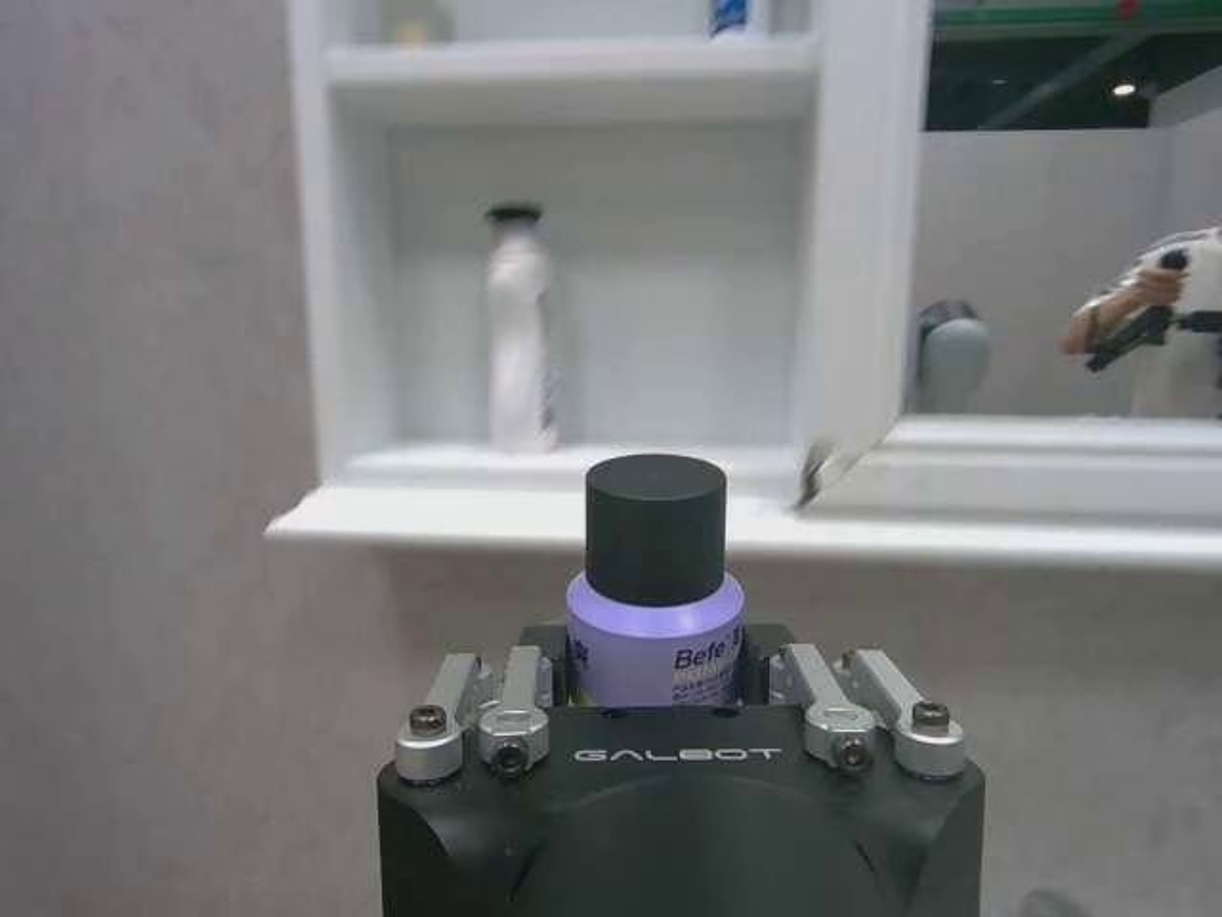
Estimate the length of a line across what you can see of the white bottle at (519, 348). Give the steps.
Real span ≈ 14.5 cm
Opposite edges: (517, 204), (522, 451)
Span in pixels = √((522 − 517)² + (451 − 204)²) = 247 px
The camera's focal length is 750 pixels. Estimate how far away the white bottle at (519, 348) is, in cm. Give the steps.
Depth = focal length × real span ÷ span in pixels = 750 × 14.5 ÷ 247 = 44.0 cm
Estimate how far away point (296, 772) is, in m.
0.598
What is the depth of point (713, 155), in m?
0.475
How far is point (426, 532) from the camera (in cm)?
39.2
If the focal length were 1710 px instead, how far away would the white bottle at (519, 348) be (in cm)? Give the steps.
Depth = focal length × real span ÷ span in pixels = 1710 × 14.5 ÷ 247 = 100.4 cm
